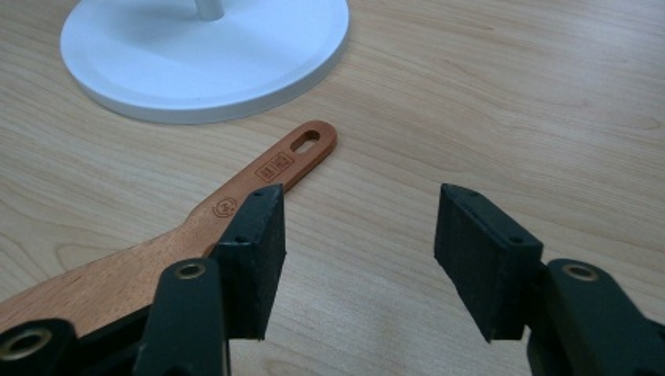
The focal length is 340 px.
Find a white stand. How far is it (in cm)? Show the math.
Location: (181, 61)
Edge pixels: (65, 61), (336, 61)
Apparent size = 336 - 65 = 271 px
True size ≈ 18.0 cm
Distance = focal length × true size / apparent size = 340 × 18.0 / 271 = 22.6 cm
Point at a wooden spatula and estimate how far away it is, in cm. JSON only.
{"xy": [102, 290], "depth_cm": 14.5}
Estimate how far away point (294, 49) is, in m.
0.233
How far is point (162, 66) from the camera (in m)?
0.223
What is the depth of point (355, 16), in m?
0.276
